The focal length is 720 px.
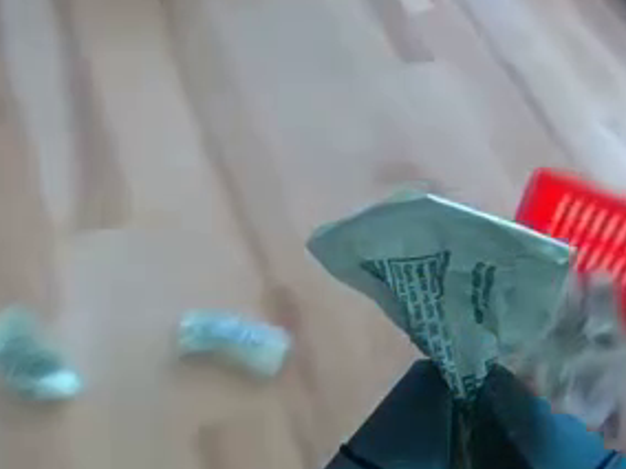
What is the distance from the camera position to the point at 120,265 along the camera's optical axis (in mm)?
392

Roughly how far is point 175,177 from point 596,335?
0.25 metres

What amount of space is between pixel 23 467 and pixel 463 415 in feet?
0.93

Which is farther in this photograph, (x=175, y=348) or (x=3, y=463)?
(x=175, y=348)

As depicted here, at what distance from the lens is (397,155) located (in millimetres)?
446

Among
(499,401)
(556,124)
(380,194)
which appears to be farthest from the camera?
(556,124)

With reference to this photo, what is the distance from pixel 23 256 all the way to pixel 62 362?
0.226 feet

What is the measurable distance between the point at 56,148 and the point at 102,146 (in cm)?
2.5

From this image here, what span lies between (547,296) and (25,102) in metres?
0.42

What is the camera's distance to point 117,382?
0.35 m

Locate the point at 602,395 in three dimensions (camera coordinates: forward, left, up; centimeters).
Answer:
(32.4, -13.8, -7.7)

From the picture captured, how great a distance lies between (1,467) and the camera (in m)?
0.33

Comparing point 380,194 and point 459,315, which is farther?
point 380,194

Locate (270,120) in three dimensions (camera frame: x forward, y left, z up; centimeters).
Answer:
(46.0, 2.5, 7.1)

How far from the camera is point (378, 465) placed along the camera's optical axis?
0.233 feet

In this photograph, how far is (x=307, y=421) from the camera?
13.43 inches

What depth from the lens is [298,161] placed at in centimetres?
44.0

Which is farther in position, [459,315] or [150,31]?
[150,31]

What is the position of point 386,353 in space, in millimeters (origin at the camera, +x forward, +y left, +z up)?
(364, -39, -61)

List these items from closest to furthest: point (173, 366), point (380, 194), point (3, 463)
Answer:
1. point (3, 463)
2. point (173, 366)
3. point (380, 194)

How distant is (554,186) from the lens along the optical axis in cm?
36.5

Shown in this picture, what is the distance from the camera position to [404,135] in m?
0.46

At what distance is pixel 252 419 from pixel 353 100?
0.23m
